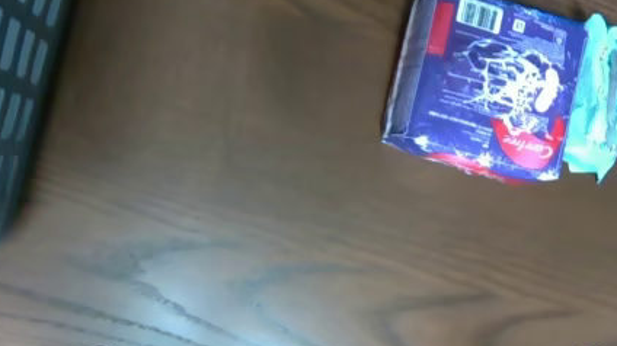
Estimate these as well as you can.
- How far away from the viewer does the surface at (x=220, y=326) sit (centimeters)? Just the number.
= 36.5
- Let me know the depth of the surface at (x=271, y=95). [centimeters] Just the number.
= 37.1
- Tell me the distance from the viewpoint to the surface at (x=44, y=163). [centimeters] Just the number.
= 35.4
- quick q: the surface at (x=152, y=103) under 60 centimetres from the cam? Yes or no?
= yes
- Let me know the depth of the surface at (x=236, y=333). [centimeters] Just the number.
= 36.7
- How much is the distance from the surface at (x=220, y=326) to the surface at (x=271, y=95) (centimeters)? Just the number.
= 18.3
- Depth of the surface at (x=540, y=185) from the viewer (centimeters)? Just the number.
= 39.5
- For this image, determine the depth of the surface at (x=542, y=320). [centimeters] Just the number.
= 39.5
